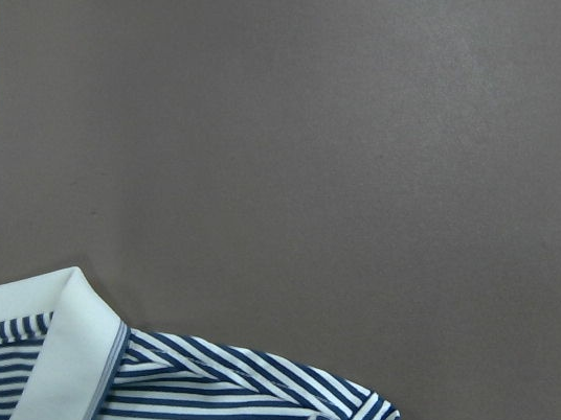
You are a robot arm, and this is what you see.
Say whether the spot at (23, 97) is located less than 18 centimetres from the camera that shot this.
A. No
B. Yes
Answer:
A. No
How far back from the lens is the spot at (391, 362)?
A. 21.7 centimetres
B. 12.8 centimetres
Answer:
A. 21.7 centimetres
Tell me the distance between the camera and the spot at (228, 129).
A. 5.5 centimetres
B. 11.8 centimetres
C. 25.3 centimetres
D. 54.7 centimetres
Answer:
C. 25.3 centimetres
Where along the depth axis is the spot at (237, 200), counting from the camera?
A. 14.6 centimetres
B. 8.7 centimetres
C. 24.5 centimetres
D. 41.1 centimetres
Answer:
C. 24.5 centimetres
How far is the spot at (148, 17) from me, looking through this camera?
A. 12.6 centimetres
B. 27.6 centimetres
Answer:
B. 27.6 centimetres
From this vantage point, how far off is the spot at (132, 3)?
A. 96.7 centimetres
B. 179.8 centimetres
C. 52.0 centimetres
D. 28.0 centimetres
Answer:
D. 28.0 centimetres
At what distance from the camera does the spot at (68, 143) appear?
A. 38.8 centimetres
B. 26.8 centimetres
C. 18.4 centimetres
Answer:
B. 26.8 centimetres
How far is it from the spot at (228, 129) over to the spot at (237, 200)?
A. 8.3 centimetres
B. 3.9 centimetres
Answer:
B. 3.9 centimetres
